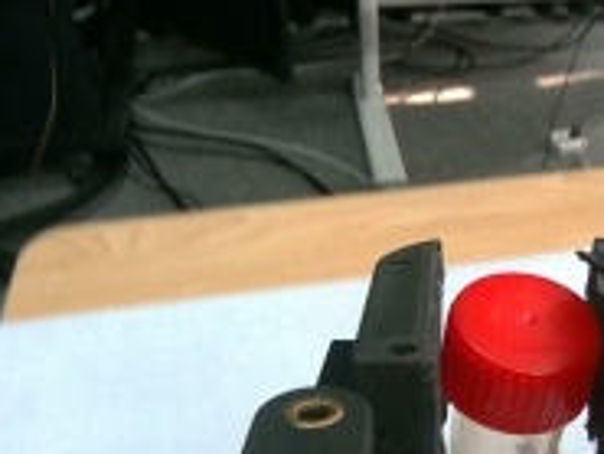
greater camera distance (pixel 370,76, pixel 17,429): Pixel 370,76.
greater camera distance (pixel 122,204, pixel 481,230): Pixel 122,204.
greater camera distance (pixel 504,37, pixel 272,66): Pixel 504,37.
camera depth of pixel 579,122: 1.60 meters.
